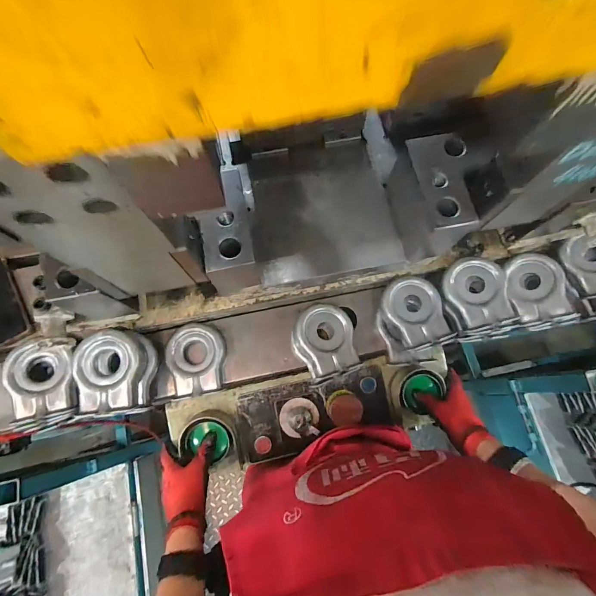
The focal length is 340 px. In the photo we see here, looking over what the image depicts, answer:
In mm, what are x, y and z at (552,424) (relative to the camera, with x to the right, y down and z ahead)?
(703, 351, 949)

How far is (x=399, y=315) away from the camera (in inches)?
22.20

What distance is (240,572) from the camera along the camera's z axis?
232 mm

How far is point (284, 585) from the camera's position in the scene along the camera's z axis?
8.48 inches

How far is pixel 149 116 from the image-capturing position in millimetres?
125

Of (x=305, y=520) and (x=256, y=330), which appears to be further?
(x=256, y=330)

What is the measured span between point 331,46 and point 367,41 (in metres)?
0.01

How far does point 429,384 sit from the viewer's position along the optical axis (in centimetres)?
58.1

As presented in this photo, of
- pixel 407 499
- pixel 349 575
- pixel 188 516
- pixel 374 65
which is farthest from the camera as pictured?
pixel 188 516

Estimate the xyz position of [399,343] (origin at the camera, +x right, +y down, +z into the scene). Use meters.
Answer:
(0.172, 0.077, 0.579)

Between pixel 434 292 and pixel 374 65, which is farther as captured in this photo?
pixel 434 292

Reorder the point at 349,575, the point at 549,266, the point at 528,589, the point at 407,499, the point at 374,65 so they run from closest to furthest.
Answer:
the point at 374,65 → the point at 528,589 → the point at 349,575 → the point at 407,499 → the point at 549,266

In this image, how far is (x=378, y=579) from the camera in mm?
204

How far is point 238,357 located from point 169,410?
14.3cm

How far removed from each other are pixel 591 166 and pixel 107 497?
1.16m

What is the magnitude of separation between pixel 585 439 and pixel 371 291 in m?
0.76

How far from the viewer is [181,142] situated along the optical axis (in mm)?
203

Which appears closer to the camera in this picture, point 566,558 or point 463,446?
point 566,558

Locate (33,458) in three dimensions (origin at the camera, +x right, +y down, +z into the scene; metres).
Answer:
(-1.109, 0.674, 1.439)

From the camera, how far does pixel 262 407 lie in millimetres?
587

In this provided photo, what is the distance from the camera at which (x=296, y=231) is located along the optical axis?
19.95 inches

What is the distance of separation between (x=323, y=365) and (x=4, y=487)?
1.916ft

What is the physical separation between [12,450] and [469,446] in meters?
0.82
